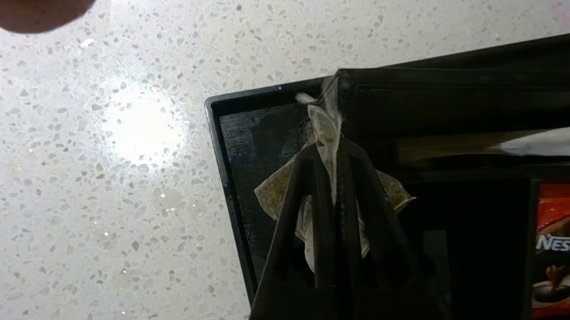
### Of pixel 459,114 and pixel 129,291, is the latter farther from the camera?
yes

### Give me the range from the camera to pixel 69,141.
approx. 21.7 centimetres

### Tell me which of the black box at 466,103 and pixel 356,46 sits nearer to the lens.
the black box at 466,103

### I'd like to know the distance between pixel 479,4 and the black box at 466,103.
approx. 14.8 centimetres

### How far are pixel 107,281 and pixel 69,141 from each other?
approx. 7.4 centimetres

